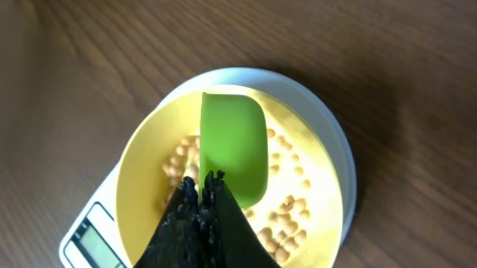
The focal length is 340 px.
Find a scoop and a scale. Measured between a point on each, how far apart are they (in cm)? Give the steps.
Scoop: pixel (232, 123), depth ≈ 11.3 cm
Scale: pixel (93, 255), depth ≈ 25.9 cm
Difference across the image ≈ 14.6 cm
Depth difference = 25.9 - 11.3 = 14.6 cm
Distance = √(difference across the image² + depth difference²) = √(14.6² + 14.6²) = 20.6 cm
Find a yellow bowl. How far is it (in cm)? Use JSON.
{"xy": [169, 124], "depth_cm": 20.8}
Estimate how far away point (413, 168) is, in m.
0.216
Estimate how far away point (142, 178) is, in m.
0.208
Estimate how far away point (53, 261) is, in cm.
29.1
